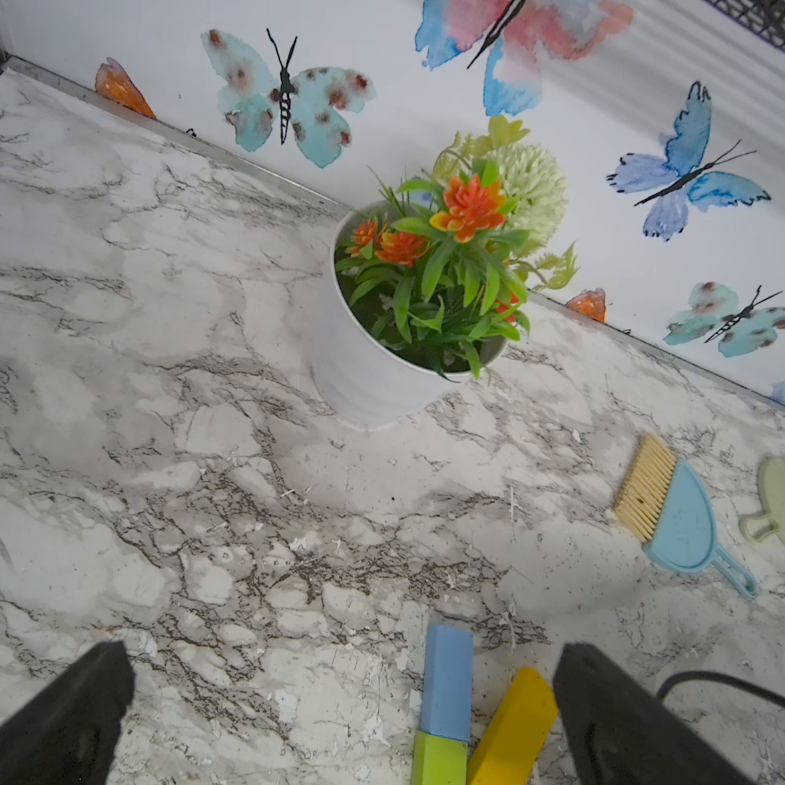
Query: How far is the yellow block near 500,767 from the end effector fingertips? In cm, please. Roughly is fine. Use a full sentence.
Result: The Euclidean distance from the gripper fingertips to the yellow block near 500,767 is 27 cm.
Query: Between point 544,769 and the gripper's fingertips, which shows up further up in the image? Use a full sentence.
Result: In the image, the gripper's fingertips appear further up.
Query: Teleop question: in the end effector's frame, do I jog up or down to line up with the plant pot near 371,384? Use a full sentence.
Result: In the tool frame, the vertical direction toward the plant pot near 371,384 is down.
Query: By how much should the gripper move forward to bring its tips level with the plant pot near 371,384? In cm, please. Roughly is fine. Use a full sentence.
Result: The along-axis distance from the fingertips to the plant pot works out to 20 cm.
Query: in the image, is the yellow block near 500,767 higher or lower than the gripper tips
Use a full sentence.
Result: The yellow block near 500,767 is lower in the image.
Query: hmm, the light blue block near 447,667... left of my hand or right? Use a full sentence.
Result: Relative to the end effector, the light blue block near 447,667 falls on the right.
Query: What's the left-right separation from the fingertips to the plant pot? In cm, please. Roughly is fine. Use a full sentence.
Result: Relative to the jaws, the side-to-side position of the plant pot is 2 cm right.
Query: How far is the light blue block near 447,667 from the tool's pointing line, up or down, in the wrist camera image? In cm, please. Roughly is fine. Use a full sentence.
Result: The end-effector-frame vertical offset from the gripper line to the light blue block near 447,667 comes out to 19 cm down.
